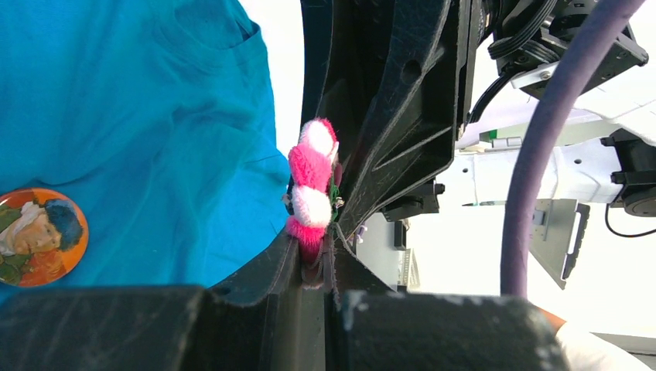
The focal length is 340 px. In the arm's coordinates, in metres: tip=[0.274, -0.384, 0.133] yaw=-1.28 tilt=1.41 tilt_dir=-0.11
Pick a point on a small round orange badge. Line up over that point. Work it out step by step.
Small round orange badge: pixel (44, 228)
Spot straight below the gripper: (132, 236)
Offset right in the picture ≈ -0.047 m
Offset up in the picture ≈ -0.003 m
Picture right, in the arm's axes = (cos(yaw), sin(yaw)) = (cos(-1.28), sin(-1.28)) = (0.287, -0.958)
Picture up, in the arm's axes = (-sin(yaw), cos(yaw)) = (0.958, 0.287)
Move = offset right · picture right + offset up · picture up = -0.047 · (0.287, -0.958) + (-0.003) · (0.958, 0.287) = (-0.016, 0.044) m
Goal = tip + move = (0.274, -0.384) + (-0.016, 0.044) = (0.258, -0.340) m
Length of the move = √((-0.016)² + 0.044²) = 0.047 m
Lined up before the move (within 0.02 m)? 0.047 ≥ 0.02, so no
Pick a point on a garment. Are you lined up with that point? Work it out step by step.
Garment: pixel (138, 125)
Spot straight below the gripper: (132, 236)
Offset right in the picture ≈ -0.012 m
Offset up in the picture ≈ 0.063 m
Picture right, in the arm's axes = (cos(yaw), sin(yaw)) = (cos(-1.28), sin(-1.28)) = (0.287, -0.958)
Picture up, in the arm's axes = (-sin(yaw), cos(yaw)) = (0.958, 0.287)
Move = offset right · picture right + offset up · picture up = -0.012 · (0.287, -0.958) + 0.063 · (0.958, 0.287) = (0.057, 0.030) m
Goal = tip + move = (0.274, -0.384) + (0.057, 0.030) = (0.331, -0.354) m
Length of the move = √(0.057² + 0.030²) = 0.064 m
Lined up (within 0.02 m)? 0.064 ≥ 0.02, so no
